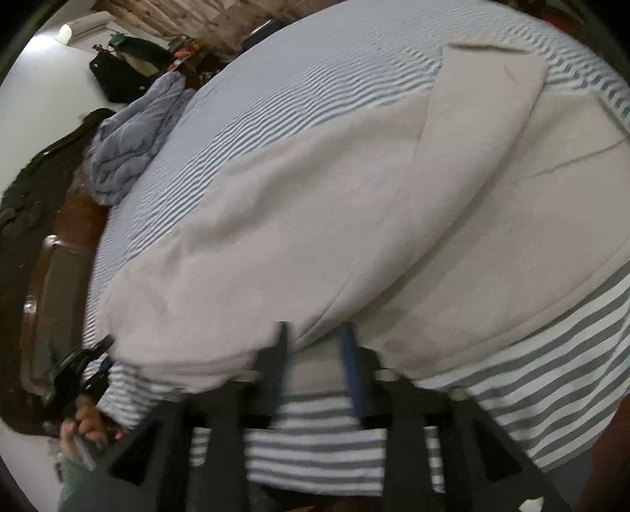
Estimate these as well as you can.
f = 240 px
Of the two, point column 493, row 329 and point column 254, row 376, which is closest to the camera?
point column 254, row 376
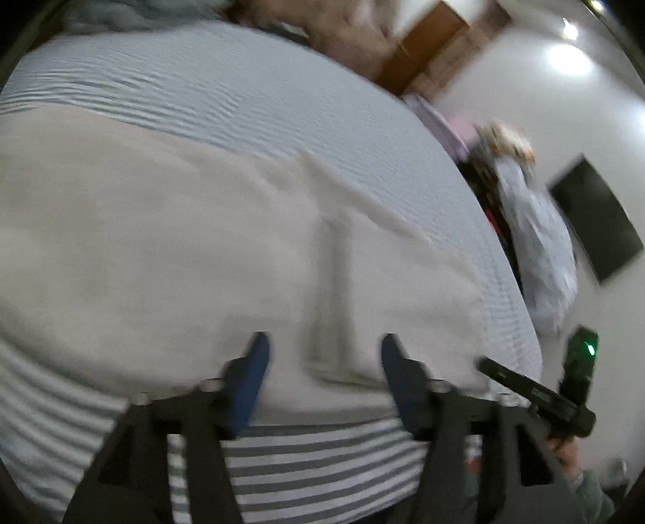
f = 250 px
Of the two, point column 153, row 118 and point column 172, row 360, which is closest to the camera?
point column 172, row 360
